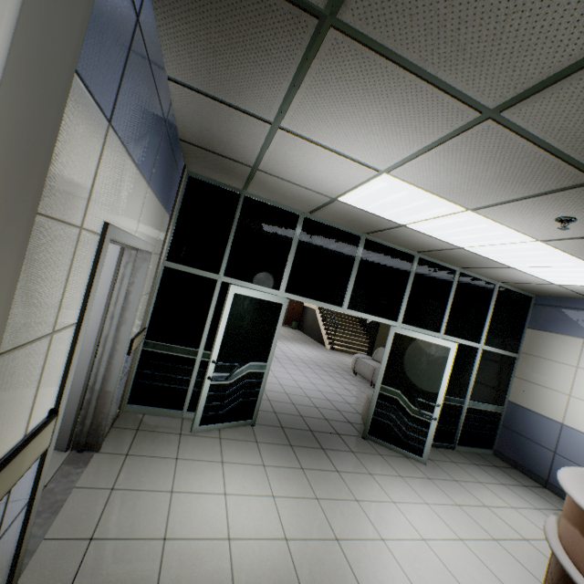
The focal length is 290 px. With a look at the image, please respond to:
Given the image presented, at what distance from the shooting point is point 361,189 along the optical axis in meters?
3.01

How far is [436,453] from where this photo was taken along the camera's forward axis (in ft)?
17.0

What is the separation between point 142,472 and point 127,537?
74 centimetres

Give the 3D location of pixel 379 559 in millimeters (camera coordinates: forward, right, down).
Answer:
(2572, 768, 2359)

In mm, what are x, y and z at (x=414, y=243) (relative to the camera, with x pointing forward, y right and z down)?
(4445, 1868, -743)

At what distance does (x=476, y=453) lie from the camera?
5.62 m

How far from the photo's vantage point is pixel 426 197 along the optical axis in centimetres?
280

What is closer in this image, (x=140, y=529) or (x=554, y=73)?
(x=554, y=73)

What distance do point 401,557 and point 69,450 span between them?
131 inches

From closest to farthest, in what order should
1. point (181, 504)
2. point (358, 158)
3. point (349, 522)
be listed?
point (358, 158), point (181, 504), point (349, 522)

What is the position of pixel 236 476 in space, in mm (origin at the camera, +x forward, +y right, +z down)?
(3158, -597, 1999)

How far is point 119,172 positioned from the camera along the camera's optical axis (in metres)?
1.63

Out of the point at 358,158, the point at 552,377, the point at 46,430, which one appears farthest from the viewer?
the point at 552,377

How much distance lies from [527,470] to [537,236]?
466 cm

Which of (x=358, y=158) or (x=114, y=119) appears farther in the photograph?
(x=358, y=158)

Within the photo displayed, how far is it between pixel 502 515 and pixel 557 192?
4.04 metres

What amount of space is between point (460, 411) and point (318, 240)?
4279 mm

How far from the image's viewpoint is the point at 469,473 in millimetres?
4727

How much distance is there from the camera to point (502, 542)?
324 cm

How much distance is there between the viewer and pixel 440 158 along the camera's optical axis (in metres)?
2.11

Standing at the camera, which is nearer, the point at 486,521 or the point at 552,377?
the point at 486,521

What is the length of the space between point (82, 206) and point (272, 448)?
12.0 feet

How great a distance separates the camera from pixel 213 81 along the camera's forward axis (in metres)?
1.94
